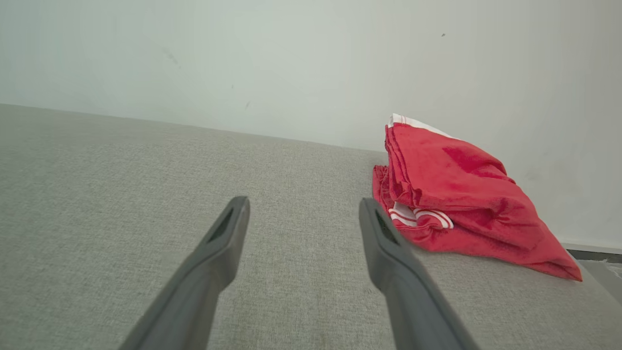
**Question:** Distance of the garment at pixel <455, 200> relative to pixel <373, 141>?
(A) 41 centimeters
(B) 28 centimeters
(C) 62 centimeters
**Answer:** (A) 41 centimeters

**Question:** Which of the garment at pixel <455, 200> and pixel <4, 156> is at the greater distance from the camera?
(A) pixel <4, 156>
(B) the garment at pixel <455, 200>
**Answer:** (A) pixel <4, 156>

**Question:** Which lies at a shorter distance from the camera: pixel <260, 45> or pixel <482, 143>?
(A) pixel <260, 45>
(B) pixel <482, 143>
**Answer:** (A) pixel <260, 45>

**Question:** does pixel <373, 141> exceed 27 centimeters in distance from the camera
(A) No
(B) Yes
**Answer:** (B) Yes

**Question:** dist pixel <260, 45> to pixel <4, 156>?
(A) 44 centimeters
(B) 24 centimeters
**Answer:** (A) 44 centimeters

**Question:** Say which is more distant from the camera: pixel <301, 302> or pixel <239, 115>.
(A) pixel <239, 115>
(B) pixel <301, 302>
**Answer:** (A) pixel <239, 115>

